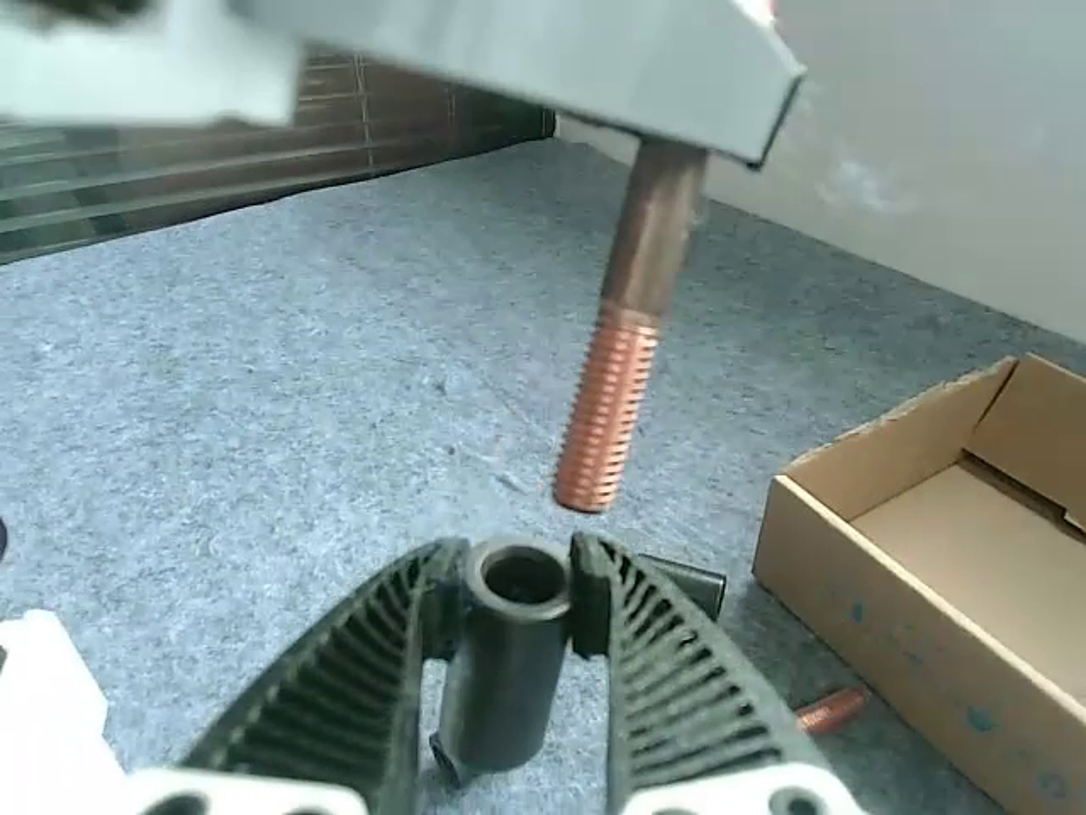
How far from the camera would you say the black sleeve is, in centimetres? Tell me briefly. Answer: It's 11.4 centimetres away.
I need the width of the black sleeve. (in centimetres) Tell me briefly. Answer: 1.7 centimetres wide.
